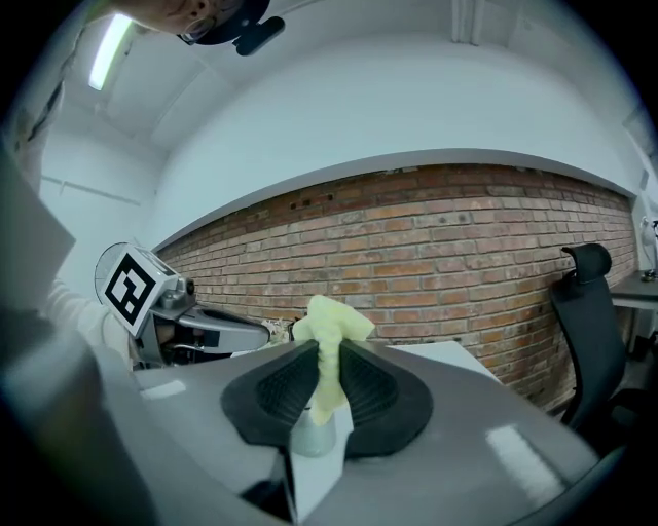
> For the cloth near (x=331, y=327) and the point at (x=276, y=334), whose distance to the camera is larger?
The point at (x=276, y=334).
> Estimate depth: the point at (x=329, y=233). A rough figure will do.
0.67 metres.
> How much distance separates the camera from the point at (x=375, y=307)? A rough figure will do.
0.58 metres.
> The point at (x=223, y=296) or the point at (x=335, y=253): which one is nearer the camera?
The point at (x=335, y=253).
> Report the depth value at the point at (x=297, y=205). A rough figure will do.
0.73 metres.
